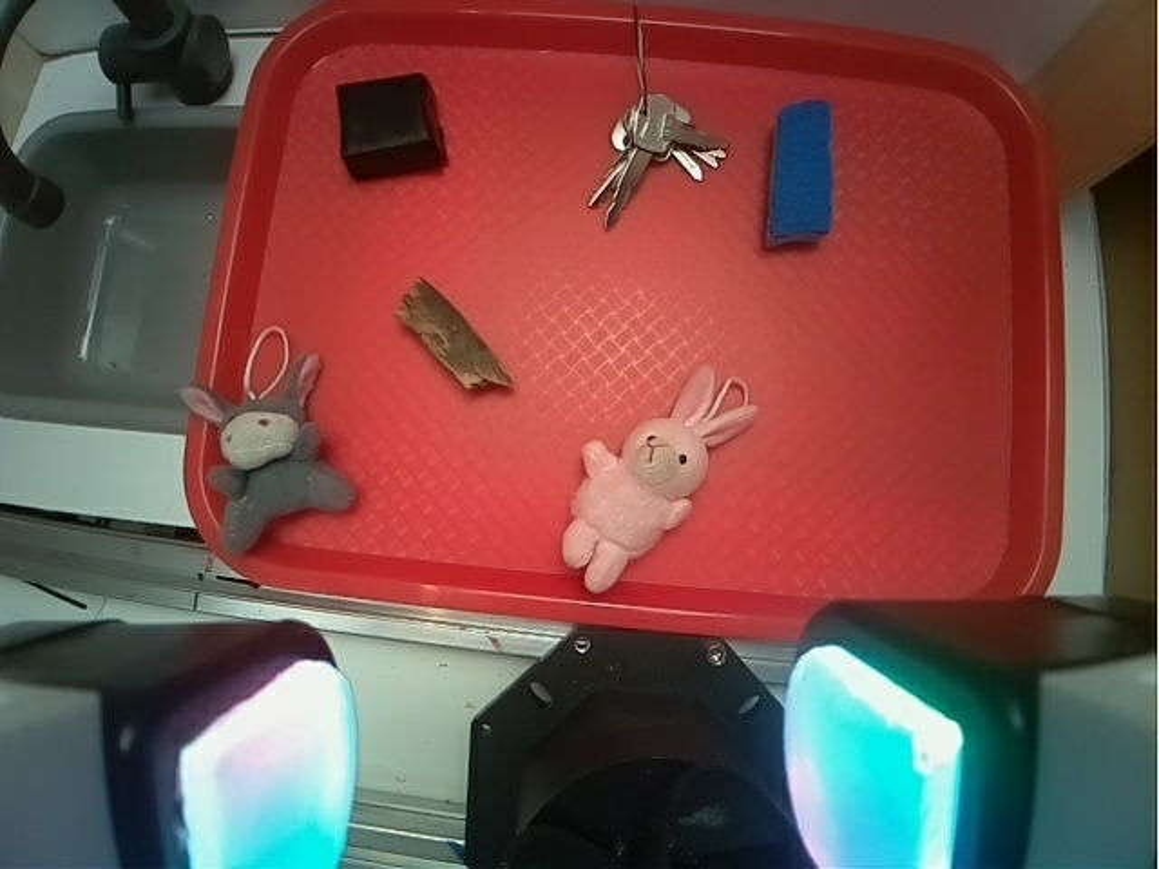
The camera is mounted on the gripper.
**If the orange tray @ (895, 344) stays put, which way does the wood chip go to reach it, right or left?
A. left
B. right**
B. right

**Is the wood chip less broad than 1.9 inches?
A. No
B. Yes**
B. Yes

